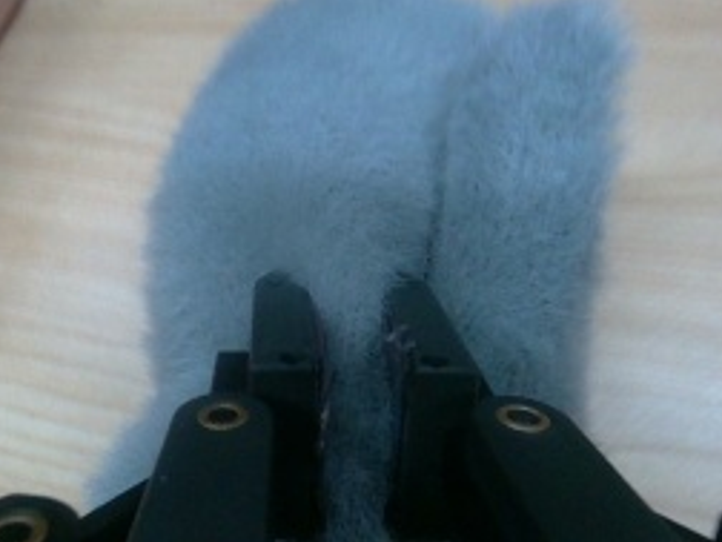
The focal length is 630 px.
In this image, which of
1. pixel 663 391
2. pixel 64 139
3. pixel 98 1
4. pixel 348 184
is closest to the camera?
pixel 348 184

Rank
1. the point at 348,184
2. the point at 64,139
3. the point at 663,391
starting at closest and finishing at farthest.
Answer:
1. the point at 348,184
2. the point at 663,391
3. the point at 64,139

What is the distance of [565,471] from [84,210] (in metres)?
0.19

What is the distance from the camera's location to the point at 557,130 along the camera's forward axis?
13.7cm

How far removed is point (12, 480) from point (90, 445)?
0.02 meters

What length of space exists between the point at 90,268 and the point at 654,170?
0.591 ft

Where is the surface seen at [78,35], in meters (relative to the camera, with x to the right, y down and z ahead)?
(-0.120, -0.100, 0.253)

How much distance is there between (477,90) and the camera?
0.459 ft

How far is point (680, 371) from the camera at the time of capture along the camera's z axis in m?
0.17

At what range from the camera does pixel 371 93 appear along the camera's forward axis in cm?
13.1

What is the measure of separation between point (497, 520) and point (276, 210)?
0.07 meters

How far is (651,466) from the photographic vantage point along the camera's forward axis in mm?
161

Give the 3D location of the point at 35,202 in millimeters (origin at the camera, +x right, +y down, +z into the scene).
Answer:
(-116, -25, 210)

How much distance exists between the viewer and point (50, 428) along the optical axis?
0.550 ft

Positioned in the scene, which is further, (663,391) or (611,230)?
(611,230)

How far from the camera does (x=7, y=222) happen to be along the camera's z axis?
0.20 m

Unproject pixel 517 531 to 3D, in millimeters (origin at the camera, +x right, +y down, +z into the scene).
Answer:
(14, 24, 58)

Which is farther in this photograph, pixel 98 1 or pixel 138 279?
pixel 98 1

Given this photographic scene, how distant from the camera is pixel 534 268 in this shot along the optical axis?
125mm

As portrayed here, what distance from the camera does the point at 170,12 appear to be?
10.14 inches

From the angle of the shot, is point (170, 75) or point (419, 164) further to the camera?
point (170, 75)

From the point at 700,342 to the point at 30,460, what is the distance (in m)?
0.18

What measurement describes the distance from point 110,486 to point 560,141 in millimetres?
136
